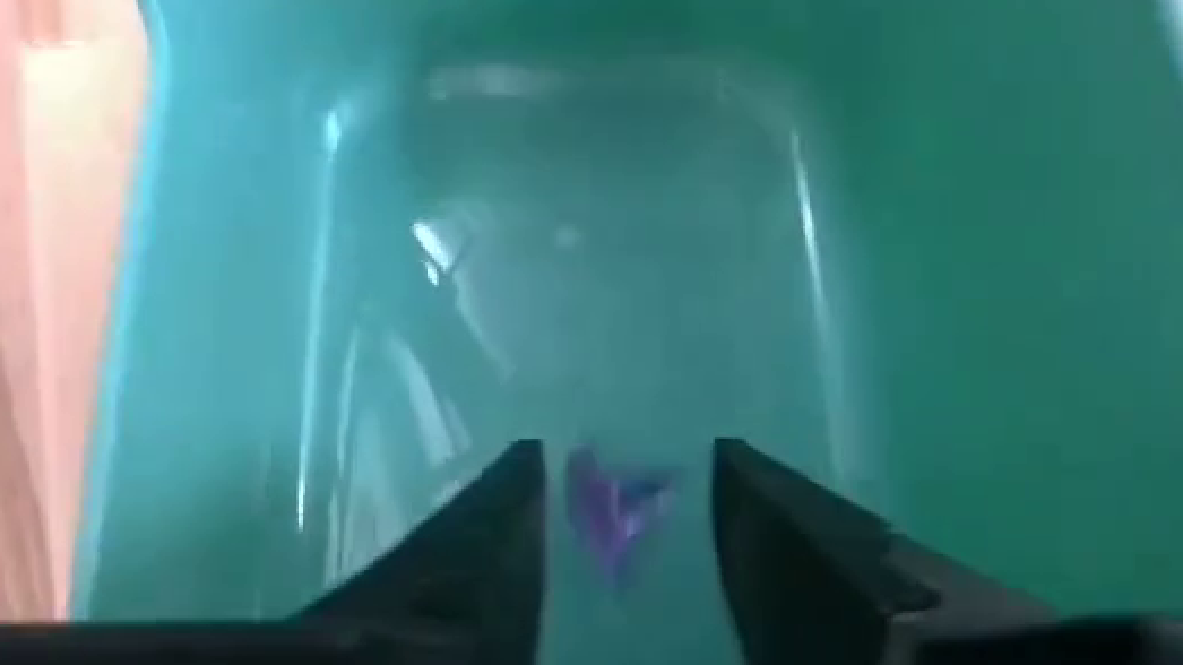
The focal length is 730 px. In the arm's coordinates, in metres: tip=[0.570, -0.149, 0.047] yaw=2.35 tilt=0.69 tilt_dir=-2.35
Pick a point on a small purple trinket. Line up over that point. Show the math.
Small purple trinket: pixel (614, 512)
Where the gripper would land: (622, 500)
Gap right in the image ≈ -0.001 m
Gap up in the image ≈ -0.003 m
Image right, in the arm's axes = (cos(yaw), sin(yaw)) = (cos(2.35), sin(2.35)) = (-0.703, 0.711)
Image up, in the arm's axes = (-sin(yaw), cos(yaw)) = (-0.711, -0.703)
Move = gap right * image right + gap up * image up = -0.001 * (-0.703, 0.711) + (-0.003) * (-0.711, -0.703) = (0.003, 0.001) m
Target = tip + move = (0.570, -0.149) + (0.003, 0.001) = (0.573, -0.148) m
Length of the move = sqrt(0.003^2 + 0.001^2) = 0.003 m
Lined up already (within 0.02 m)? 0.003 < 0.02, so yes
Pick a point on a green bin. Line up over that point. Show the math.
Green bin: pixel (962, 206)
Where the gripper would land: (622, 500)
Gap right in the image ≈ 0.061 m
Gap up in the image ≈ 0.048 m
Image right, in the arm's axes = (cos(yaw), sin(yaw)) = (cos(2.35), sin(2.35)) = (-0.703, 0.711)
Image up, in the arm's axes = (-sin(yaw), cos(yaw)) = (-0.711, -0.703)
Move = gap right * image right + gap up * image up = 0.061 * (-0.703, 0.711) + 0.048 * (-0.711, -0.703) = (-0.077, 0.010) m
Target = tip + move = (0.570, -0.149) + (-0.077, 0.010) = (0.493, -0.139) m
Length of the move = sqrt((-0.077)^2 + 0.010^2) = 0.078 m
Lined up already (within 0.02 m)? 0.078 >= 0.02, so no
